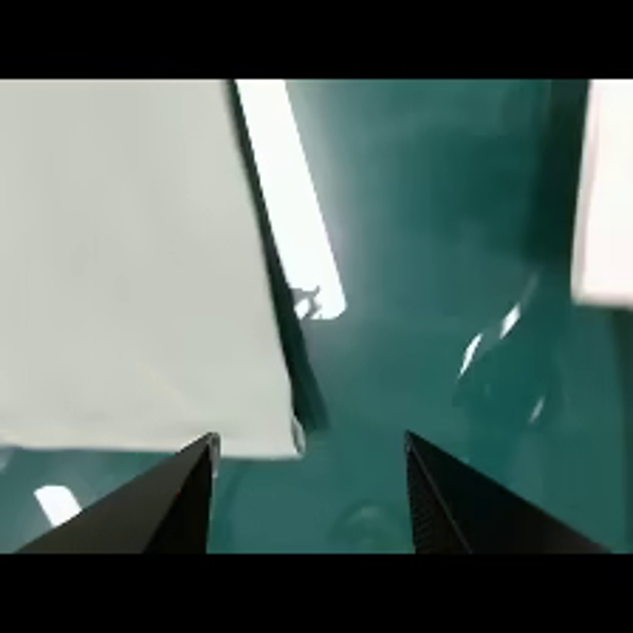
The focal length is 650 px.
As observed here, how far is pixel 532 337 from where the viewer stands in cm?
23.4

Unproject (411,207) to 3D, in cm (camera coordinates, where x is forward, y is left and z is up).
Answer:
(23.0, -4.8, 5.1)

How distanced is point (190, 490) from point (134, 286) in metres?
0.155

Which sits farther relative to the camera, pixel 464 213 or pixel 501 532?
pixel 464 213

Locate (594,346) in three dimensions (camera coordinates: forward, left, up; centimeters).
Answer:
(22.9, -11.3, 0.2)

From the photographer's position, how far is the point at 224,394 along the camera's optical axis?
28.8 centimetres

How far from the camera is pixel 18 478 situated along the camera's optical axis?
1.178 feet

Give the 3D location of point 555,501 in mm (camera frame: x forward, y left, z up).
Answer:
(260, -112, -60)

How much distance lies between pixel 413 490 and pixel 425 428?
115 mm

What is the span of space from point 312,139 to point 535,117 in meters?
0.074

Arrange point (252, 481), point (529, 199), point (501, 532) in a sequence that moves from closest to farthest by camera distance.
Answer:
point (501, 532) < point (529, 199) < point (252, 481)

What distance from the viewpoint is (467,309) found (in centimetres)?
23.8

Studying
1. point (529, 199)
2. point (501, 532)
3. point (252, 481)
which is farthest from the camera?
point (252, 481)

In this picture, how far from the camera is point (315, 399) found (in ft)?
0.904

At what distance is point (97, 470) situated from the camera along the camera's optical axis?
33.8 centimetres

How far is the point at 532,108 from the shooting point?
0.674ft

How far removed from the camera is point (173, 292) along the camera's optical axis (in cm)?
27.4

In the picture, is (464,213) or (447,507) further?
(464,213)

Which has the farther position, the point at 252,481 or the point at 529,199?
the point at 252,481

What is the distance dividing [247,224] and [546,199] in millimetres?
107

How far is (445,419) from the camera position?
0.852ft

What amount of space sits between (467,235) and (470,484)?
12.1 centimetres

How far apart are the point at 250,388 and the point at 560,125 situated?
154 millimetres
